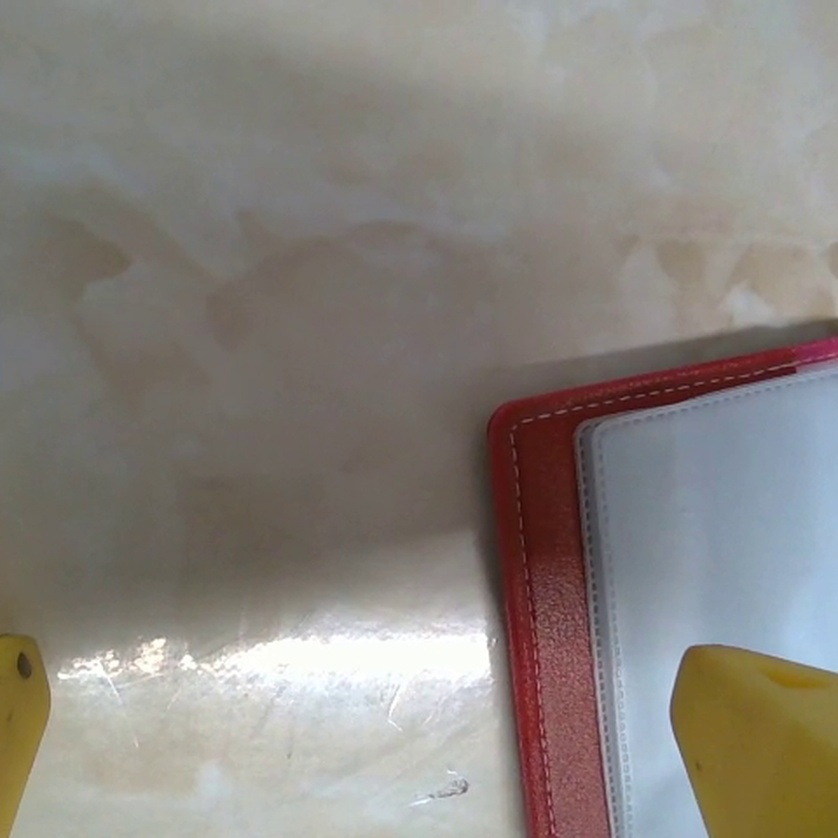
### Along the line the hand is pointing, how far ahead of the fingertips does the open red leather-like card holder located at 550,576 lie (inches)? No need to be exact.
1

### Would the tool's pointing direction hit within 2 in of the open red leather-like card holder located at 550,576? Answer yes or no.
yes

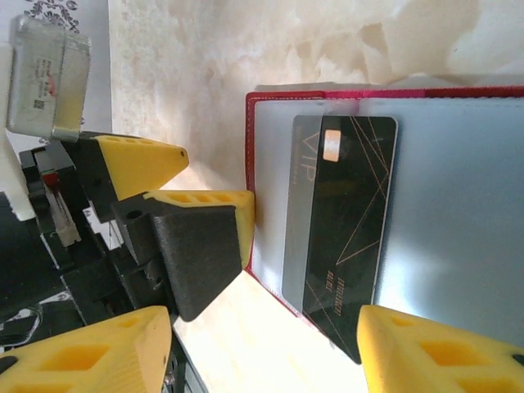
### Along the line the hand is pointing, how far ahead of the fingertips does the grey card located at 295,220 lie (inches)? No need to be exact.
2

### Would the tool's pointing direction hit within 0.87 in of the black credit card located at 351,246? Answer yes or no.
no

